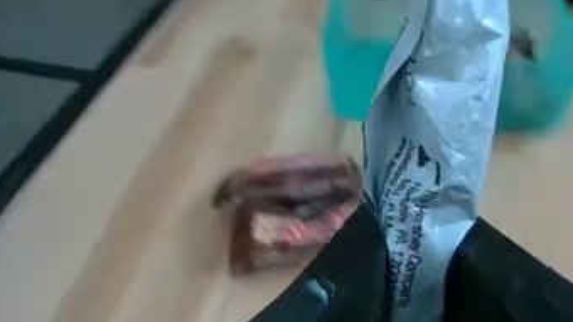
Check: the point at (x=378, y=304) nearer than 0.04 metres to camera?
No
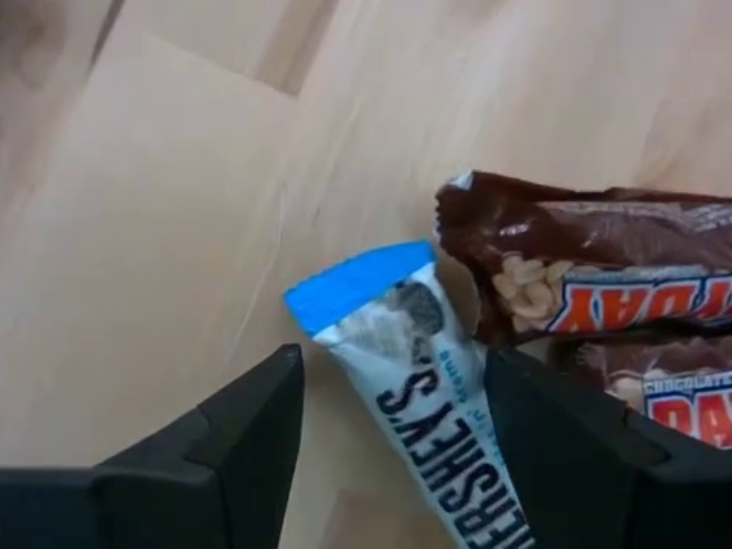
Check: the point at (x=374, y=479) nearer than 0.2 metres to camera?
Yes
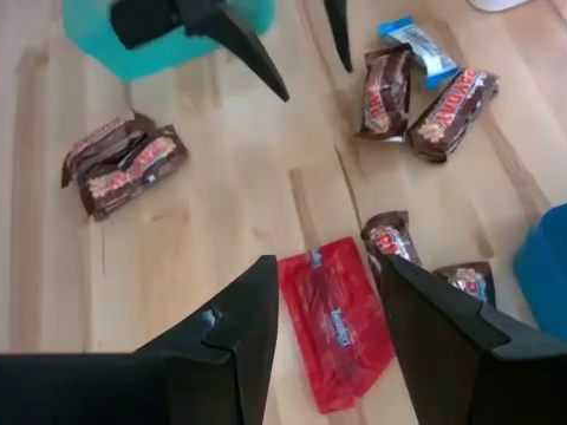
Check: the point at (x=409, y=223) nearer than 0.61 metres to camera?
Yes
